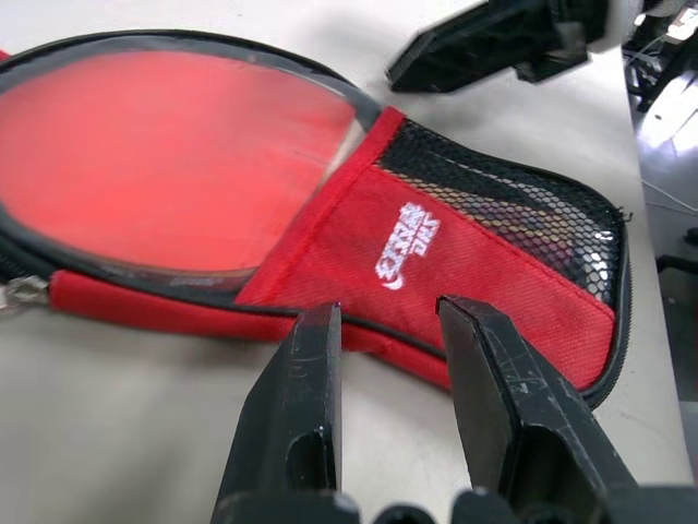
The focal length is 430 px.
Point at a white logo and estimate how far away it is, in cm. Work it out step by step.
Location: (412, 234)
Edges: (389, 239), (422, 256)
Apparent span = sqrt((422 - 389)**2 + (256 - 239)**2) = 37 px
Real span ~ 1.3 cm
Distance from the camera = focal length * real span / apparent span = 430 * 1.3 / 37 = 15.1 cm
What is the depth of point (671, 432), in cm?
14.8
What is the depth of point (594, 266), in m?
0.17
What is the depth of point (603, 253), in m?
0.17
